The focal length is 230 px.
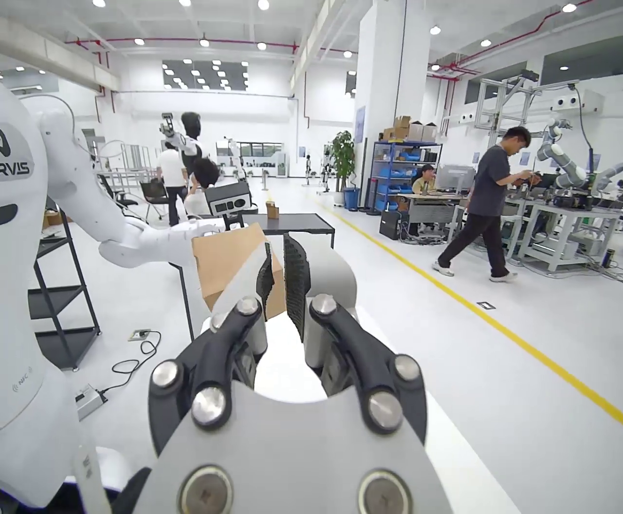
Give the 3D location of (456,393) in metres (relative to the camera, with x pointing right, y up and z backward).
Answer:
(0.907, -0.802, -1.266)

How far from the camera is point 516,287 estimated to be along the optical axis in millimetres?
2355

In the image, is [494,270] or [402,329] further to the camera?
[494,270]

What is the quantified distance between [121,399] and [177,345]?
0.426m

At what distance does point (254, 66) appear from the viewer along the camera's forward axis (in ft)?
19.214

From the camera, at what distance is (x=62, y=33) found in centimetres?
453.5

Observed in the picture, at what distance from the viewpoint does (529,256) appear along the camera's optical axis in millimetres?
3095

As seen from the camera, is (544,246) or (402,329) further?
(544,246)

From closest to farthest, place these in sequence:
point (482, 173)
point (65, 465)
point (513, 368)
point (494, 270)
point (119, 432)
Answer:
1. point (65, 465)
2. point (119, 432)
3. point (513, 368)
4. point (482, 173)
5. point (494, 270)

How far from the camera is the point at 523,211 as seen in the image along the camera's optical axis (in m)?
3.009

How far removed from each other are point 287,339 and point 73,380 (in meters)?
1.348

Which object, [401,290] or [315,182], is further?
[315,182]

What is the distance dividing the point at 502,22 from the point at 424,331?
20.416ft

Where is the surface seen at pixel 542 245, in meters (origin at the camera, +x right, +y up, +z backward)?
(3.251, 0.102, -2.829)

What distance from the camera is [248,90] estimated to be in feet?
19.630

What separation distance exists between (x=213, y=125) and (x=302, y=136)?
232.9 cm

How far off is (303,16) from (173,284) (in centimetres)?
597.5

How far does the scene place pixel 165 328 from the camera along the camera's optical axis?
1.693 meters

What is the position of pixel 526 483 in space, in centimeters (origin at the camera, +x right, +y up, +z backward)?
(98.8, -98.6, -84.2)

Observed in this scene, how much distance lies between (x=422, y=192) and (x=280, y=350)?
12.571 feet

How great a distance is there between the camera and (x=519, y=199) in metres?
3.113

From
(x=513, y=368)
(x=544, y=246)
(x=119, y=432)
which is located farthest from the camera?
(x=544, y=246)

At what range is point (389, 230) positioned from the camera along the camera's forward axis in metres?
3.825
